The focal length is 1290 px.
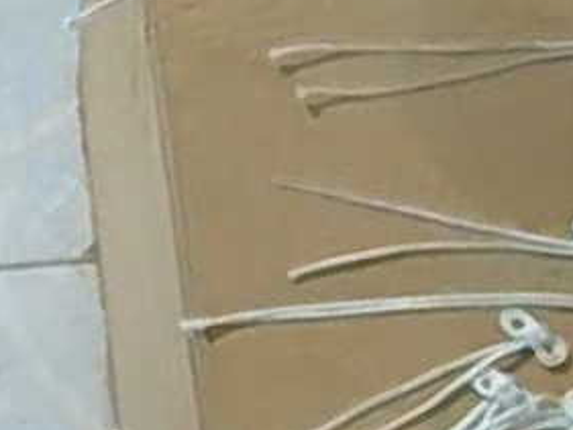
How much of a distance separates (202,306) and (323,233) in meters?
0.049

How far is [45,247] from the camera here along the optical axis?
83.8 cm

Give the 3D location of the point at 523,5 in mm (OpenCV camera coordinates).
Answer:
(85, -76, 482)

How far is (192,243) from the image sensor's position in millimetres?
422

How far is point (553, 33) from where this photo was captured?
1.570 feet

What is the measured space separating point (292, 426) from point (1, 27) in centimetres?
56.9

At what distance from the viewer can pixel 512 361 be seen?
42.1cm

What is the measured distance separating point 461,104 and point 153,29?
11.1 centimetres

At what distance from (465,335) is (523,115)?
0.282ft

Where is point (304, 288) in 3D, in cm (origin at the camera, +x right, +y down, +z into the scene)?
(0.5, 2.4, 42.3)

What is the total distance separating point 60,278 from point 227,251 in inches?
16.74

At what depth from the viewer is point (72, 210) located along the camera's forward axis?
84.9 centimetres

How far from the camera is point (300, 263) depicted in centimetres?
42.6

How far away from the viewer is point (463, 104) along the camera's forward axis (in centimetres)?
46.2

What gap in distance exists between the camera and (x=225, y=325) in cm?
41.3

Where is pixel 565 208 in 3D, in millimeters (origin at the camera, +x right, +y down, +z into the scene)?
(92, -2, 450)

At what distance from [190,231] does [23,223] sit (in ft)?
1.453

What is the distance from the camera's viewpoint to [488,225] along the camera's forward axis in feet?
1.455
